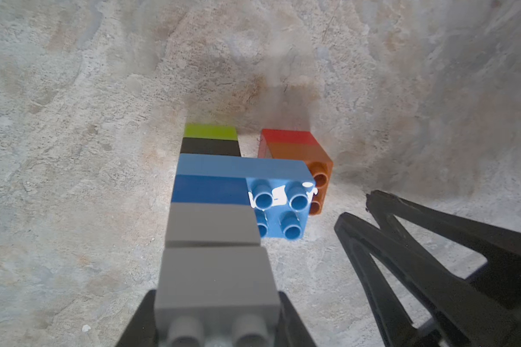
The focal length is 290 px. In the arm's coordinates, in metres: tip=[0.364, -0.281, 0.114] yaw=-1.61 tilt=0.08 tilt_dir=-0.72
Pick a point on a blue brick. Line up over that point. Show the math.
Blue brick: at (204, 195)
Going straight down, the gripper lands at: (212, 159)
Error right in the image: about -0.005 m
Error up in the image: about 0.022 m, after correcting for the viewing angle (in raw pixels, the point is below the landing spot)
Image right, in the arm's axes = (cos(yaw), sin(yaw)) = (cos(-1.61), sin(-1.61)) = (-0.039, -0.999)
Image up, in the arm's axes = (-sin(yaw), cos(yaw)) = (0.999, -0.039)
Move = error right * image right + error up * image up = -0.005 * (-0.039, -0.999) + 0.022 * (0.999, -0.039) = (0.022, 0.004) m
Goal = tip + move = (0.364, -0.281) + (0.022, 0.004) = (0.386, -0.277) m
Distance to move = sqrt(0.022^2 + 0.004^2) = 0.022 m
Already lined up (within 0.02 m)? 0.022 >= 0.02, so no
